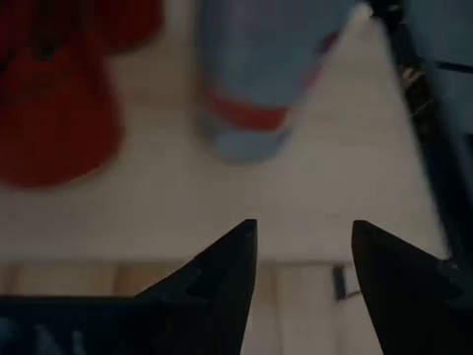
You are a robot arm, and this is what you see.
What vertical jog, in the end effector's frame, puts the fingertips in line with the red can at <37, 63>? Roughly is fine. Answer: up: 6cm
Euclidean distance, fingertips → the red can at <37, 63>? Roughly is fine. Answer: 10cm
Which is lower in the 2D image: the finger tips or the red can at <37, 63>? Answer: the finger tips
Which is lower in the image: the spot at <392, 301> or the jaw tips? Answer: the spot at <392, 301>
